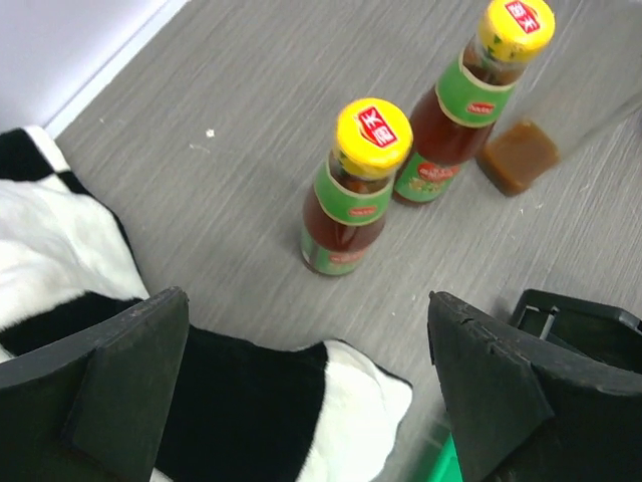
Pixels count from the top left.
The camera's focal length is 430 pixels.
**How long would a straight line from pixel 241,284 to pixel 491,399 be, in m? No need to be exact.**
0.27 m.

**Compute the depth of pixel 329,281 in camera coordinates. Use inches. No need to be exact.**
14 in.

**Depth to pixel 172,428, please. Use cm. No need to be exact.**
19 cm.

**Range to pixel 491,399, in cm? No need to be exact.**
10 cm.

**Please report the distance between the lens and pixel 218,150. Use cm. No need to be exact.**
38 cm.

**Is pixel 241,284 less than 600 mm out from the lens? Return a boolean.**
True

